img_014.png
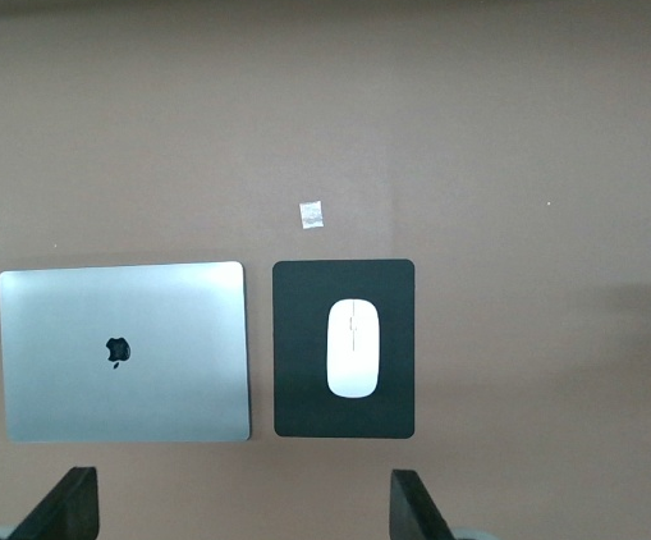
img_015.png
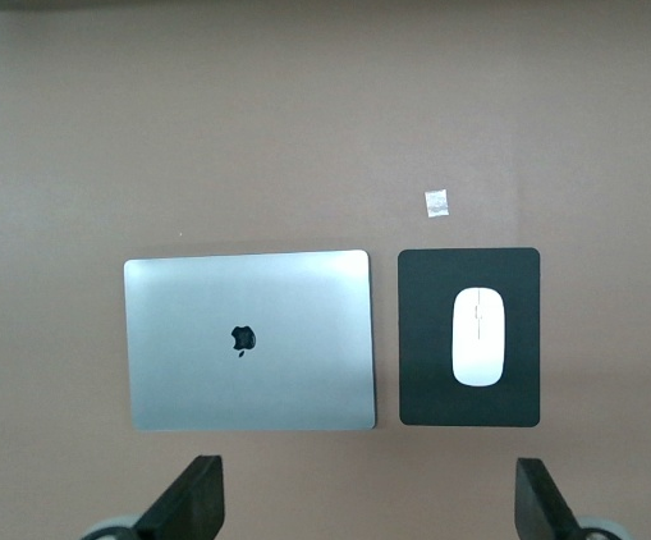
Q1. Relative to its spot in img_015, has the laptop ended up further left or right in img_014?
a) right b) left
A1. b

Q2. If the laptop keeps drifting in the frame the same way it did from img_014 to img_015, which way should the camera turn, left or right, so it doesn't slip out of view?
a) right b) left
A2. a

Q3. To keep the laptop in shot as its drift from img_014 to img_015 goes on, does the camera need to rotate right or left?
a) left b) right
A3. b

